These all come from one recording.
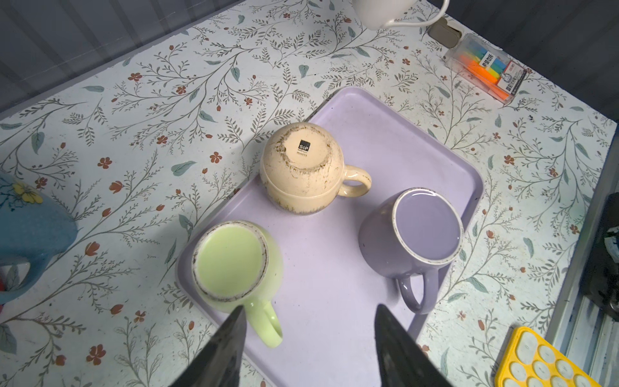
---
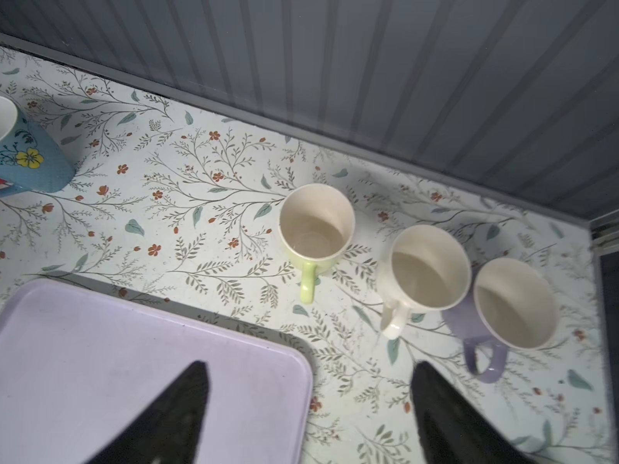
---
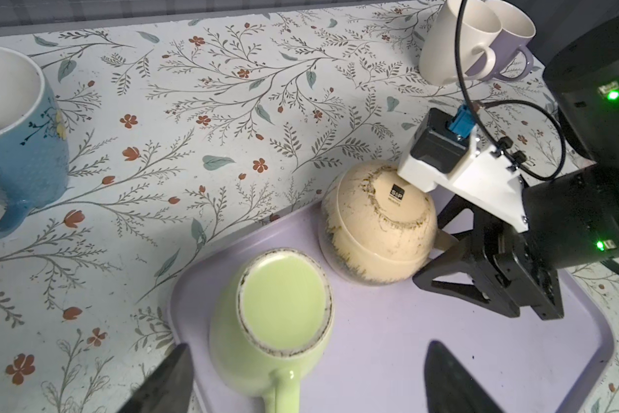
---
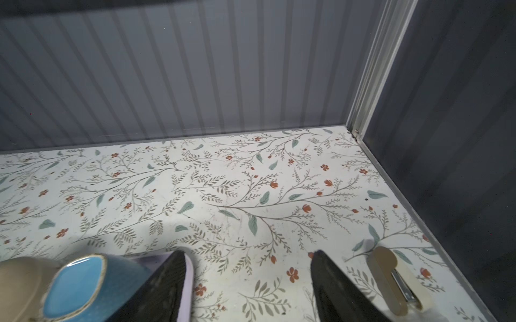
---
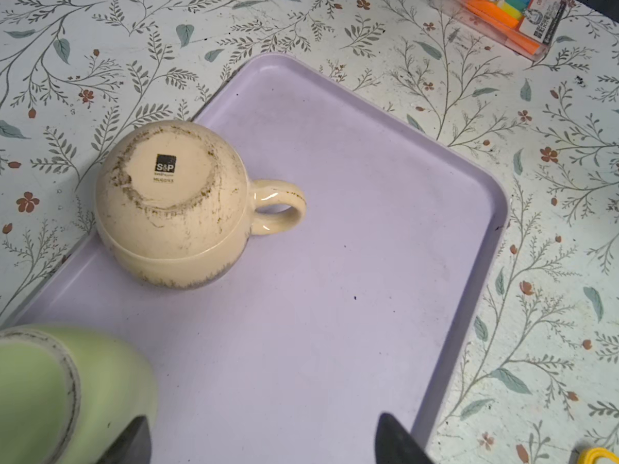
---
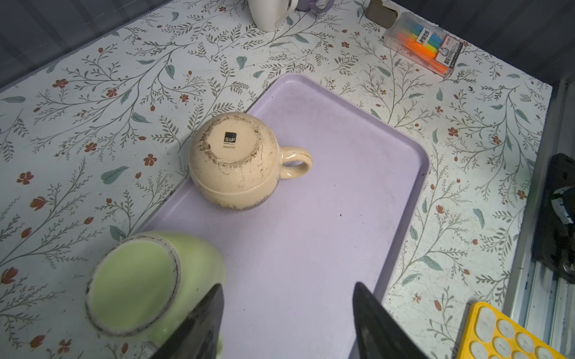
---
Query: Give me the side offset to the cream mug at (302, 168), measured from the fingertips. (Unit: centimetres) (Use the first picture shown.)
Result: The side offset from the fingertips to the cream mug at (302, 168) works out to 0.5 cm to the left.
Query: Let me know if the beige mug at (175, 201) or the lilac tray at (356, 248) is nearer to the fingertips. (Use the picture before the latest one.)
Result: Among the beige mug at (175, 201) and the lilac tray at (356, 248), the end effector's fingertips are closer to the beige mug.
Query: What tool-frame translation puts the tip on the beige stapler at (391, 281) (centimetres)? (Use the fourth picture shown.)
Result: I can touch the beige stapler at (391, 281) with my fingertips by moving 17.3 cm to the right, 13.4 cm down and 6.7 cm forward.
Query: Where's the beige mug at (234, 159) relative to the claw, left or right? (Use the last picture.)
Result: Compared with the jaws, the beige mug at (234, 159) is off to the left.
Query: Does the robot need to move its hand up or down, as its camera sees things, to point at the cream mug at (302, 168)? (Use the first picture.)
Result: Going by the hand-eye camera, the hand must shift toward the cream mug at (302, 168) up.
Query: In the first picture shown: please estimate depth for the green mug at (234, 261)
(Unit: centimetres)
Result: The z-distance from the camera to the green mug at (234, 261) is 16.9 cm.
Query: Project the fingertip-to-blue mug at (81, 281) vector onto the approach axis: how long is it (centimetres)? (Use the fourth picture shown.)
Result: The forward offset of the blue mug at (81, 281) from the gripper's fingertips along the tool axis is 4.0 cm.
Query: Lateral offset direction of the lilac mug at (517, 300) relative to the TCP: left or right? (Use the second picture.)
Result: To line up with the lilac mug at (517, 300), the gripper must shift right.
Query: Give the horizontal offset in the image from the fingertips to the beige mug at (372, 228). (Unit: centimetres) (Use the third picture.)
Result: Compared with the fingertips, the beige mug at (372, 228) sits off to the side by 5.2 cm to the right.
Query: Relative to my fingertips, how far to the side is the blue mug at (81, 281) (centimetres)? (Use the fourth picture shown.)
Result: The left/right displacement of the blue mug at (81, 281) relative to the tool tip is 15.2 cm to the left.
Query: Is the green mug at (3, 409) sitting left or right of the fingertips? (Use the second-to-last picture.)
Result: Measured against the claw, the green mug at (3, 409) lies left.
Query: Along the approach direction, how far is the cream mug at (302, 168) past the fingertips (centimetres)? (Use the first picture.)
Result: Looking down the gripper's axis, the fingertips are behind the cream mug at (302, 168) by 14.6 cm.
